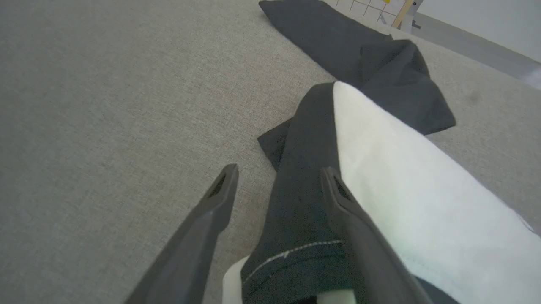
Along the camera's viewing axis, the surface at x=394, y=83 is 0.182 metres out.
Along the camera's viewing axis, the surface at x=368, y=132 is 0.137 metres out.
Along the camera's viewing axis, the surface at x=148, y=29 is 0.211 metres out.
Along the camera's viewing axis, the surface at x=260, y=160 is 0.160 metres out.
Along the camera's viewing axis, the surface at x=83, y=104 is 0.173 metres out.
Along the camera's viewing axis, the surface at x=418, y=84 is 0.179 metres out.
